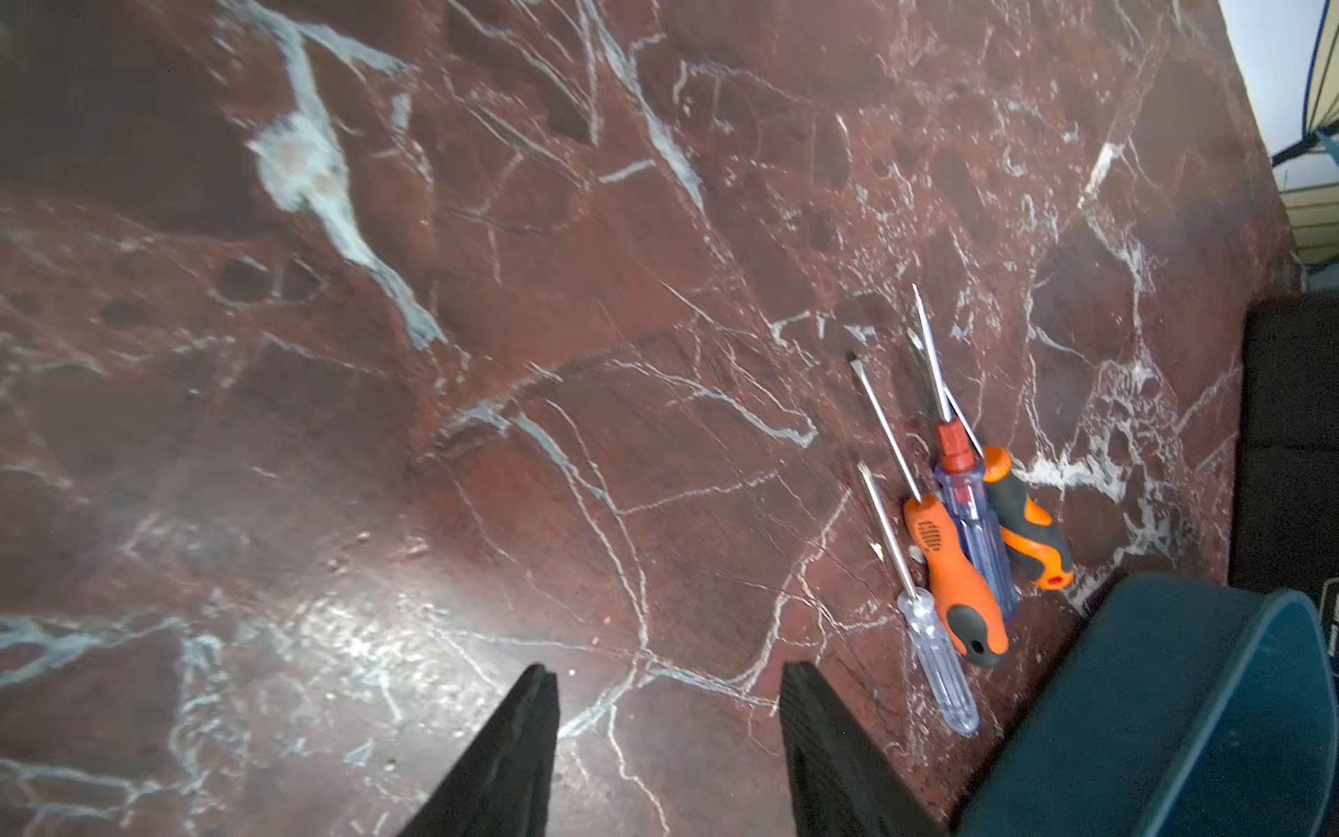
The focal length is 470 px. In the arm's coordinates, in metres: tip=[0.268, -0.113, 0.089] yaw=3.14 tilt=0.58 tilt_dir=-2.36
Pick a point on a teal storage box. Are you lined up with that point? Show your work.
Teal storage box: at (1174, 734)
Going straight down, the gripper lands at: (577, 554)
Offset right in the picture ≈ 0.256 m
Offset up in the picture ≈ -0.097 m
Picture right, in the arm's axes = (cos(yaw), sin(yaw)) = (cos(3.14), sin(3.14)) = (-1.000, 0.002)
Picture up, in the arm's axes = (-sin(yaw), cos(yaw)) = (-0.002, -1.000)
Move = offset right × picture right + offset up × picture up = 0.256 × (-1.000, 0.002) + (-0.097) × (-0.002, -1.000) = (-0.256, 0.098) m
New position = tip + move = (0.268, -0.113) + (-0.256, 0.098) = (0.012, -0.015) m
Distance to move = √((-0.256)² + 0.098²) = 0.274 m
Lined up (within 0.02 m)? 0.274 ≥ 0.02, so no
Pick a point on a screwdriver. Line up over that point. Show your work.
Screwdriver: at (941, 667)
Going straight down, the gripper lands at: (577, 554)
Offset right in the picture ≈ 0.167 m
Offset up in the picture ≈ -0.072 m
Picture right, in the arm's axes = (cos(yaw), sin(yaw)) = (cos(3.14), sin(3.14)) = (-1.000, 0.002)
Picture up, in the arm's axes = (-sin(yaw), cos(yaw)) = (-0.002, -1.000)
Move = offset right × picture right + offset up × picture up = 0.167 × (-1.000, 0.002) + (-0.072) × (-0.002, -1.000) = (-0.167, 0.072) m
New position = tip + move = (0.268, -0.113) + (-0.167, 0.072) = (0.101, -0.041) m
Distance to move = √((-0.167)² + 0.072²) = 0.182 m
Lined up to begin with (within 0.02 m)? 0.182 ≥ 0.02, so no
